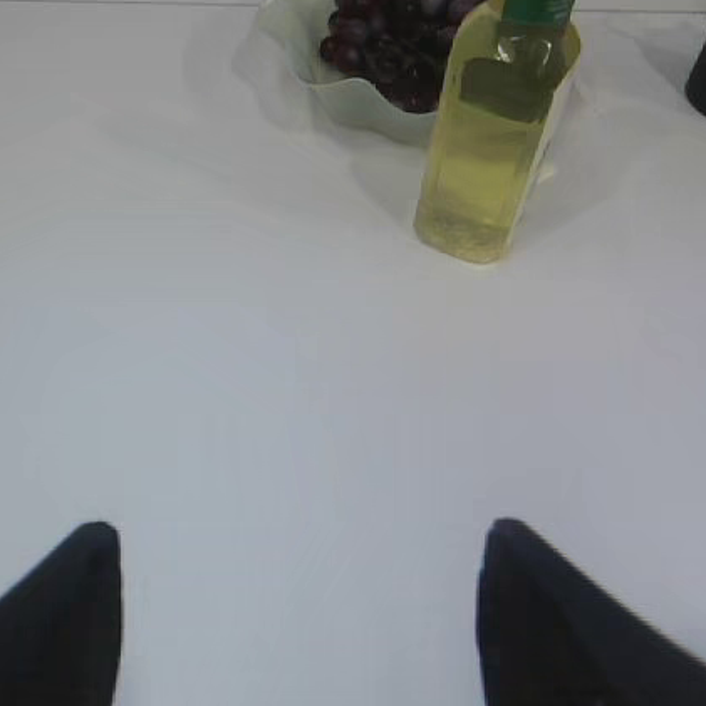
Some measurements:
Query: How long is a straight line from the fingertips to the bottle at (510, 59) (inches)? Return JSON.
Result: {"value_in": 13.9}
